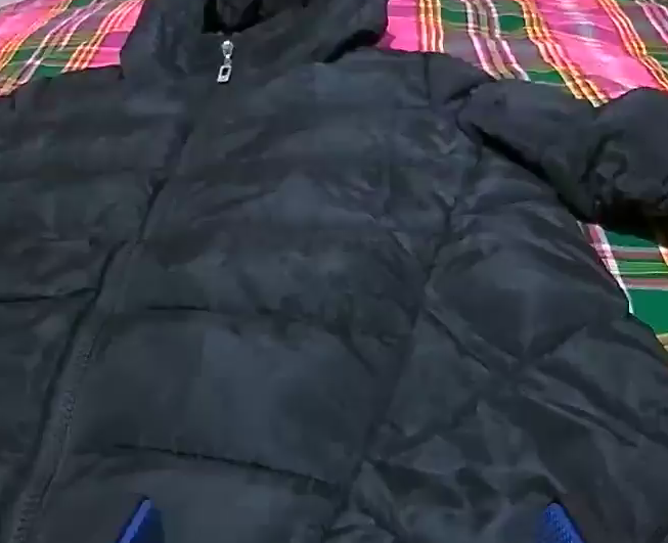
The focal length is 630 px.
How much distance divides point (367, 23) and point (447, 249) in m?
0.312

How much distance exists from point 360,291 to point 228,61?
12.94 inches

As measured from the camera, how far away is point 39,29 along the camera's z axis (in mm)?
787

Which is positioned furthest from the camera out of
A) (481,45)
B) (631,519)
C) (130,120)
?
(481,45)

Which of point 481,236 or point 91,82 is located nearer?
point 481,236

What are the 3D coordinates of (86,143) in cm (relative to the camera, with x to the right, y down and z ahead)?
(-18.3, -9.8, 43.9)

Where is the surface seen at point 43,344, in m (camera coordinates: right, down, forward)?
(-0.129, 0.029, 0.258)

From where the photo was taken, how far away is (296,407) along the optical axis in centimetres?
23.6

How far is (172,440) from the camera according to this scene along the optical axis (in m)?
0.220

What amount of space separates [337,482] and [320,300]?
0.311 ft

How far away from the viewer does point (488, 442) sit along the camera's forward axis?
8.83 inches

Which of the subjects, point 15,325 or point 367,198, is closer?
point 15,325

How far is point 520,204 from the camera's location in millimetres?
349

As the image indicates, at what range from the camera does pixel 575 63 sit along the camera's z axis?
0.632 meters

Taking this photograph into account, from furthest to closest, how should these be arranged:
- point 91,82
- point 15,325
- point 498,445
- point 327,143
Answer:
1. point 91,82
2. point 327,143
3. point 15,325
4. point 498,445

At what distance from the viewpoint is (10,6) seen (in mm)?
925

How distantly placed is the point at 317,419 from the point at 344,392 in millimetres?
18

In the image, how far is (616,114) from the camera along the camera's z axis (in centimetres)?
40.9

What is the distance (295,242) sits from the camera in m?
0.318

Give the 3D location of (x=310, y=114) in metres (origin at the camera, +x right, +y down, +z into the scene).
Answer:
(-0.017, -0.115, 0.450)

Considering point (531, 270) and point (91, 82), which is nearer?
point (531, 270)

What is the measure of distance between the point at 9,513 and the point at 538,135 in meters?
0.372

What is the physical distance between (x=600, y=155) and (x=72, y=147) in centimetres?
36.9
